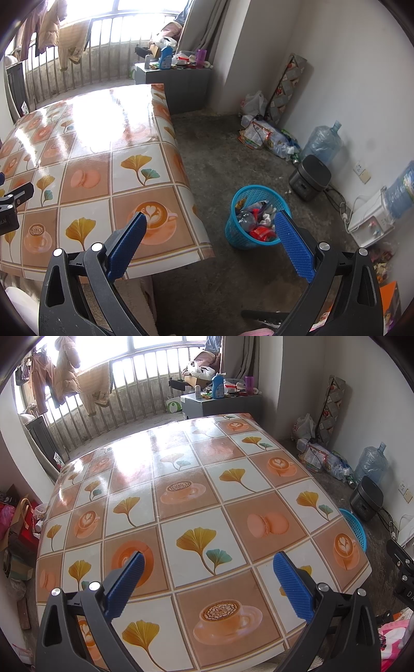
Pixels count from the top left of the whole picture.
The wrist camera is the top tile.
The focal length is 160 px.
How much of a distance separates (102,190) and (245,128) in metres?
1.240

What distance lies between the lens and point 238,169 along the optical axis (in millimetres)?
962

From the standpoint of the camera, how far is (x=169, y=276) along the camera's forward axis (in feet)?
1.616

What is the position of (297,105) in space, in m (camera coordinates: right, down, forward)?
(0.785, -0.592, 1.219)

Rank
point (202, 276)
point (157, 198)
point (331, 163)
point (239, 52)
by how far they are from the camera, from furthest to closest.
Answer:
point (331, 163), point (239, 52), point (202, 276), point (157, 198)

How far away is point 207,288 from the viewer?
488 mm

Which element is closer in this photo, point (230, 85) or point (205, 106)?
point (230, 85)

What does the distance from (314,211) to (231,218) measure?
27.48 inches

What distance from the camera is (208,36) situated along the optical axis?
3.421ft

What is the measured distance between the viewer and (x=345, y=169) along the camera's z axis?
3.207 feet

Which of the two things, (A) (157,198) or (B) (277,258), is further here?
(B) (277,258)

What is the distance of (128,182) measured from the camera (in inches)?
8.26

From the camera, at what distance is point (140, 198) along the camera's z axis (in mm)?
198

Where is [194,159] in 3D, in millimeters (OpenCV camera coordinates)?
(-105, -66, 938)

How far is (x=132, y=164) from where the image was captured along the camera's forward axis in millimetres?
234

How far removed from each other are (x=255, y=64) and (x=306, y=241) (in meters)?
1.437

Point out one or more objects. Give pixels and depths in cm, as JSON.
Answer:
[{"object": "floor", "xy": [220, 160], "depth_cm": 97.9}]

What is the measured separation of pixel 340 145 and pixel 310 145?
0.840 feet
